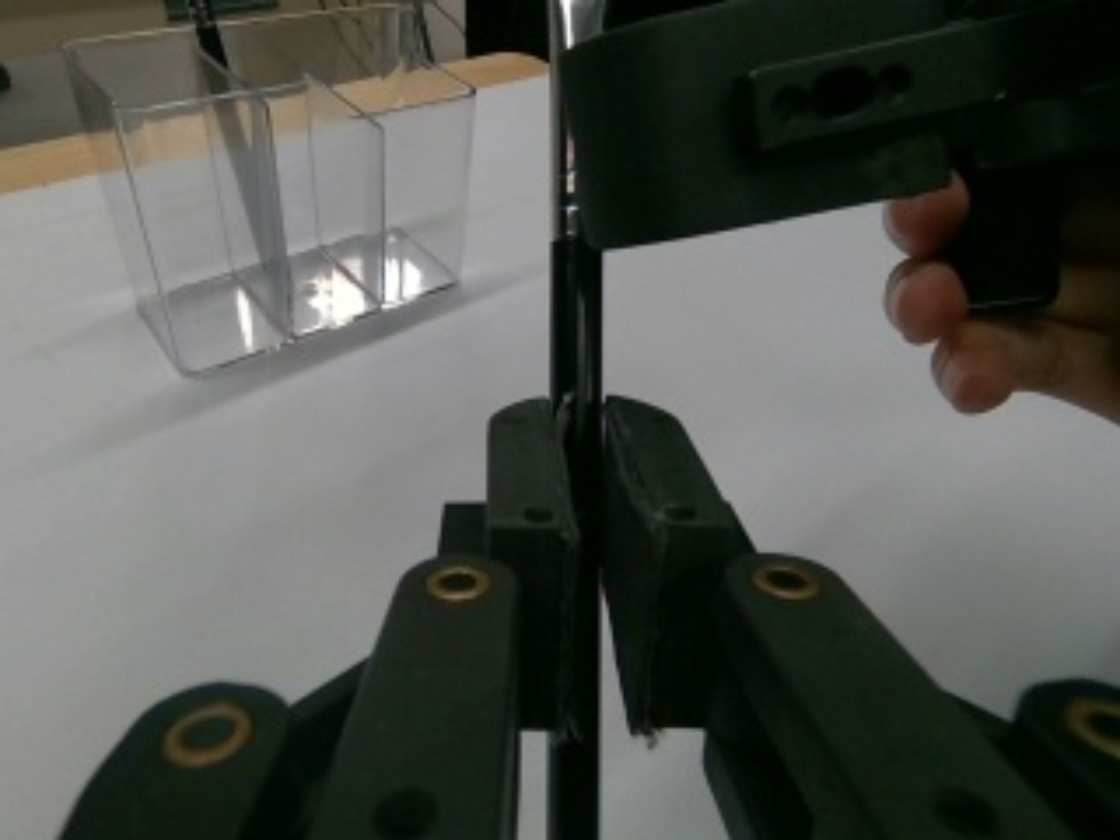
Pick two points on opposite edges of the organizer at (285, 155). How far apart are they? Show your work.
Physical size: about 13.1 cm
Edges: (114, 215), (469, 108)
Size in pixels = sqrt((469 - 114)^2 + (215 - 108)^2) = 371 px
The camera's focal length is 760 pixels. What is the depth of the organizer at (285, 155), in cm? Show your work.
Distance from the camera = focal length * physical size / size in pixels = 760 * 13.1 / 371 = 26.8 cm
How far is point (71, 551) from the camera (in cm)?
22.5
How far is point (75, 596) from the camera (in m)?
0.215
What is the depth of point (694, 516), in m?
0.075
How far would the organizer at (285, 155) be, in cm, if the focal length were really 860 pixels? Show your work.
Distance from the camera = focal length * physical size / size in pixels = 860 * 13.1 / 371 = 30.4 cm
